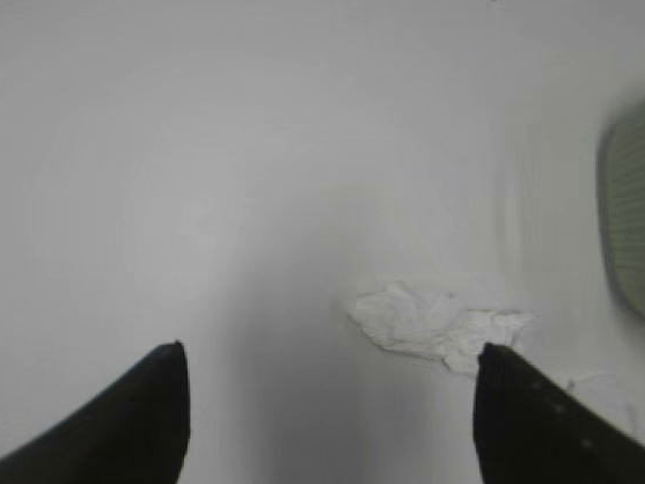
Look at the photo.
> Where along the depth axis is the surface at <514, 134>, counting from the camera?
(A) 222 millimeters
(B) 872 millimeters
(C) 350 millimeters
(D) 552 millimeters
C
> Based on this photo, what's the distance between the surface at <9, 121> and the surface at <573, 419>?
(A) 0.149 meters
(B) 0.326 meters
B
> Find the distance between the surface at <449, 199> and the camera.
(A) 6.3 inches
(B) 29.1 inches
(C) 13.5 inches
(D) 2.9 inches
C
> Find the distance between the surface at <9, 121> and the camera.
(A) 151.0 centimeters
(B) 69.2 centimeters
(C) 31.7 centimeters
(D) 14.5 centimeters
C
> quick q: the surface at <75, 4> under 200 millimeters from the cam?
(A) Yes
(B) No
B
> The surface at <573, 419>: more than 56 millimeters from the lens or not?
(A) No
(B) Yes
B
